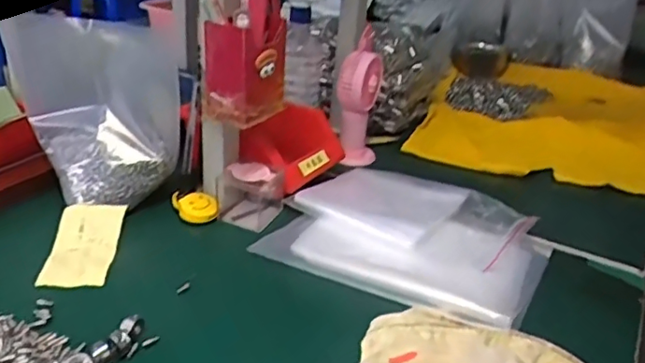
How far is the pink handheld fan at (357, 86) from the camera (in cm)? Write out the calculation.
Edge pixels: (368, 23), (355, 166)
Real size ≈ 19.8 cm
Size in the image = √((368 - 355)² + (166 - 23)²) = 144 px
Focal length ≈ 580 px
Depth = focal length · real size / size in the image = 580 · 19.8 / 144 = 79.8 cm
